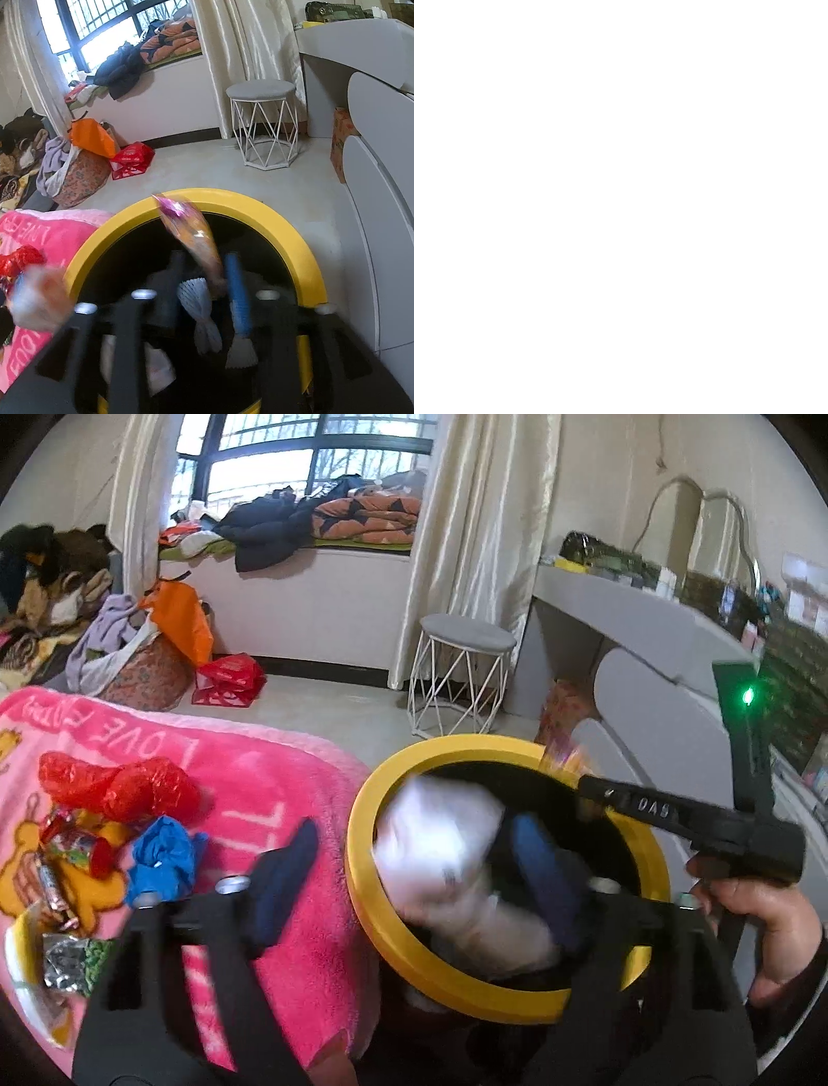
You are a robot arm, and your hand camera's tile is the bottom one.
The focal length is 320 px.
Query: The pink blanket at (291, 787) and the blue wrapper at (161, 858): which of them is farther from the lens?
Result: The pink blanket is farther.
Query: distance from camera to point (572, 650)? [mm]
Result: Around 1297 mm.
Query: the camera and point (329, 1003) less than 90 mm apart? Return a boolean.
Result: false
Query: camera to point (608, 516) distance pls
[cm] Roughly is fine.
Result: Its depth is about 97 cm.
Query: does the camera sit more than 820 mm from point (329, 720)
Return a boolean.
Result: true
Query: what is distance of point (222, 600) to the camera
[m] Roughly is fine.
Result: Close to 1.26 m.
